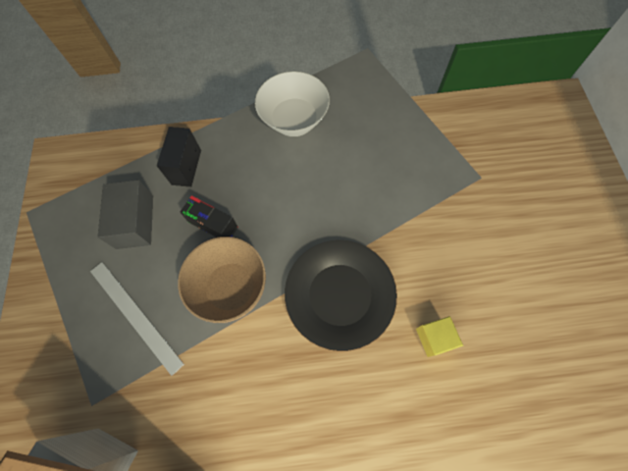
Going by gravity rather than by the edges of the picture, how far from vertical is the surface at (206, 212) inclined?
Approximately 90°.
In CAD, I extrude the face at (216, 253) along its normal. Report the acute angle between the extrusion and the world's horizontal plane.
Approximately 28°.
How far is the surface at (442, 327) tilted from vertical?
Approximately 90°.
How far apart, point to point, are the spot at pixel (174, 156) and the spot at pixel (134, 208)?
Approximately 4 inches.
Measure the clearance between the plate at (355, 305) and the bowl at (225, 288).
Approximately 1 inch.
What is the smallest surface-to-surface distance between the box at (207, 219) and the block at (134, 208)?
Approximately 2 inches.
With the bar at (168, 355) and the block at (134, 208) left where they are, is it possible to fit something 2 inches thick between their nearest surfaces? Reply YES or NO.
NO.
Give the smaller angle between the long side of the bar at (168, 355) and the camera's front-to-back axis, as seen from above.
Approximately 41°.
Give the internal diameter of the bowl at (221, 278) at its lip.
Approximately 4 inches.
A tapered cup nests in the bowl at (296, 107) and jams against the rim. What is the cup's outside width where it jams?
Approximately 4 inches.
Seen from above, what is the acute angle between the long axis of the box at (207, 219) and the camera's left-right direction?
Approximately 29°.
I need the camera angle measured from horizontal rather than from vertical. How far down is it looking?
Approximately 69°.
